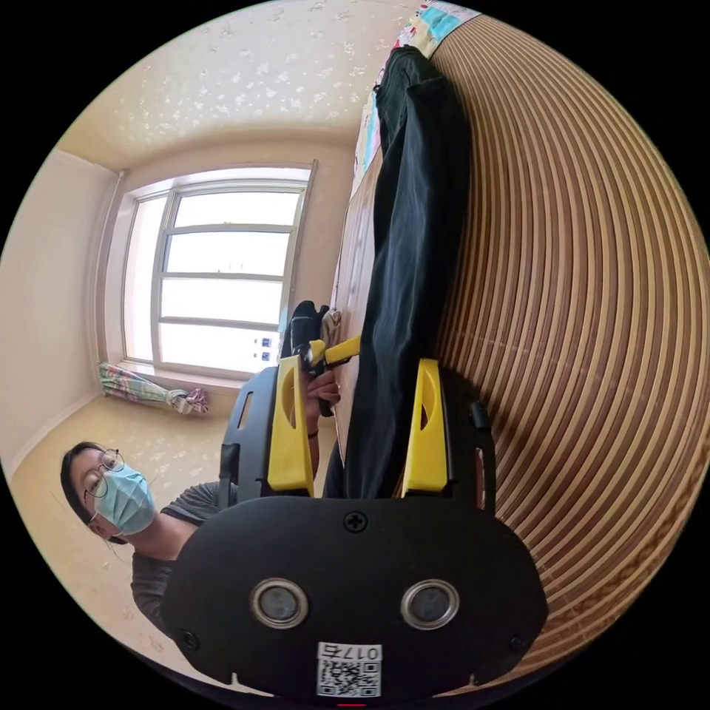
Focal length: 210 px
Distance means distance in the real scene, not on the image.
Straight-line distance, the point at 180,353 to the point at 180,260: 3.0 ft.
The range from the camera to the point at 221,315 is 5.4 ft.
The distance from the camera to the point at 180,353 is 5.5 ft.
